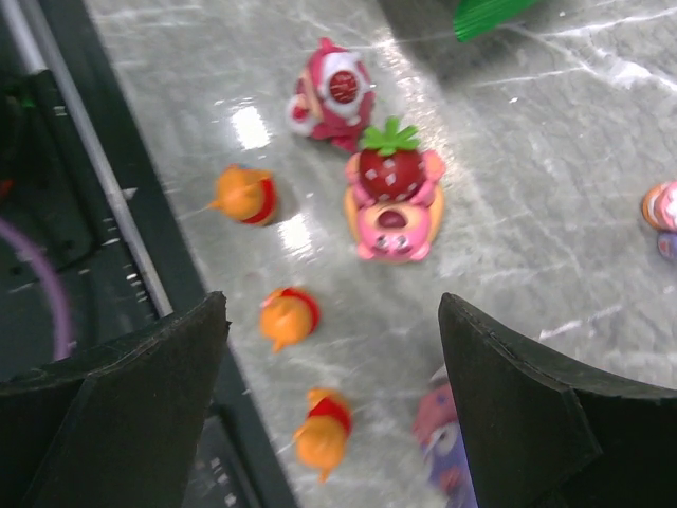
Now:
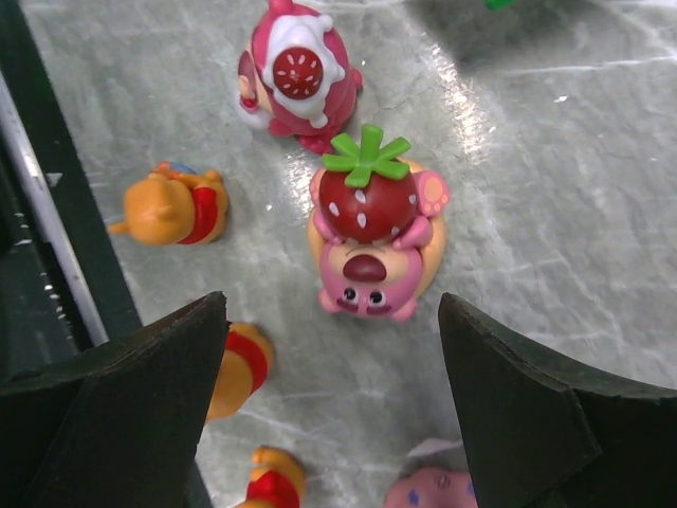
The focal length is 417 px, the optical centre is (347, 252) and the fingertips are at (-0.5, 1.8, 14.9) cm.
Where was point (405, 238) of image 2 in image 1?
[419, 195]
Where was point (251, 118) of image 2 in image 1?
[299, 126]
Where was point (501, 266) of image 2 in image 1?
[486, 221]
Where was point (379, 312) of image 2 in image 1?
[404, 252]
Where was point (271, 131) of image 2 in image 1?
[313, 136]
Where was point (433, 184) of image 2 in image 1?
[433, 160]
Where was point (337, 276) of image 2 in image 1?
[372, 229]
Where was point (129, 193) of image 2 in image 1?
[219, 180]
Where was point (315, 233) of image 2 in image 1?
[351, 204]
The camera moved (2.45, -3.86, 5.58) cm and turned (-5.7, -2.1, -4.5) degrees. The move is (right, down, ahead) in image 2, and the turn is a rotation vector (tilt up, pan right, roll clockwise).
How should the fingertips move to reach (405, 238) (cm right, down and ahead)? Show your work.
In image 1: (419, 195)
Lens distortion: small
With the camera's turn undone = (419, 195) rotated by (5.7, 2.1, 4.5) degrees = (442, 158)
Shift in y = 158 − 238 = -80 px
Pixels from centre = 158 − 252 = -94 px
Depth = (focal length × move down − pixels from centre × move ahead) ÷ shift = (417 × (-3.86) − (-94) × 5.58) ÷ (-80) = (-1609.62 − (-524.52)) ÷ (-80) = -1085.1 ÷ (-80) = 13.6 cm
Right of the camera = (x − centre x) × depth ÷ focal length = (405 − 347) × 13.6 ÷ 417 = 1.9 cm
Down from the camera = (y − centre y) × depth ÷ focal length = (238 − 252) × 13.6 ÷ 417 = -0.5 cm
Offset = (right, down, depth) − fingertips = (1.9, -0.5, 13.6) − (-0.5, 1.8, 14.9) = (2.4, -2.3, -1.3) cm
Would the fingertips close on that exact spot? no
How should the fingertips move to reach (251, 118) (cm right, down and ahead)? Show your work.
In image 1: (299, 126)
Lens distortion: small
With the camera's turn undone = (299, 126) rotated by (5.7, 2.1, 4.5) degrees = (325, 77)
Shift in x = 325 − 251 = 74 px
Pixels from centre = 325 − 347 = -22 px
Depth = (focal length × move right − pixels from centre × move ahead) ÷ shift = (417 × 2.45 − (-22) × 5.58) ÷ 74 = (1021.65 − (-122.76)) ÷ 74 = 1144.41 ÷ 74 = 15.5 cm
Right of the camera = (x − centre x) × depth ÷ focal length = (251 − 347) × 15.5 ÷ 417 = -3.6 cm
Down from the camera = (y − centre y) × depth ÷ focal length = (118 − 252) × 15.5 ÷ 417 = -5.0 cm
Offset = (right, down, depth) − fingertips = (-3.6, -5.0, 15.5) − (-0.5, 1.8, 14.9) = (-3.1, -6.8, 0.6) cm
Would the fingertips close on that exact spot? no
